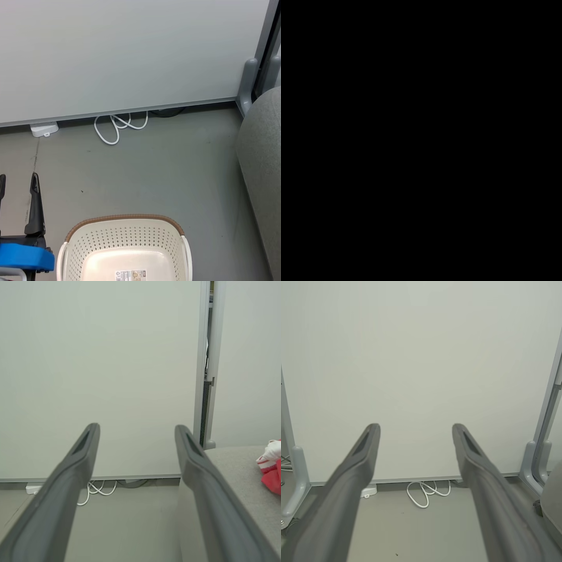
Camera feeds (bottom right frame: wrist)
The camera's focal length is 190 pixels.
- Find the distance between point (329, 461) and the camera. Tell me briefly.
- The camera is 75.8 cm from point (329, 461).
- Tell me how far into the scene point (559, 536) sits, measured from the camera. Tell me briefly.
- I'd estimate 56.5 cm.
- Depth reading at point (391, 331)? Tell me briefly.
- It's about 60.9 cm away.
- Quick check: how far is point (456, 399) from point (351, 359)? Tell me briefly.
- Roughly 39.9 cm.
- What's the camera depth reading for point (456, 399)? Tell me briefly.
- Somewhere near 72.0 cm.
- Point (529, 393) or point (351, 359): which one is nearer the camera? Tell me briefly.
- That would be point (351, 359).
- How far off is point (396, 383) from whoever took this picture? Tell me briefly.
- Point (396, 383) sits about 67.2 cm away.
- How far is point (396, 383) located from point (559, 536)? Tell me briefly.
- About 70.9 cm, straight-line.
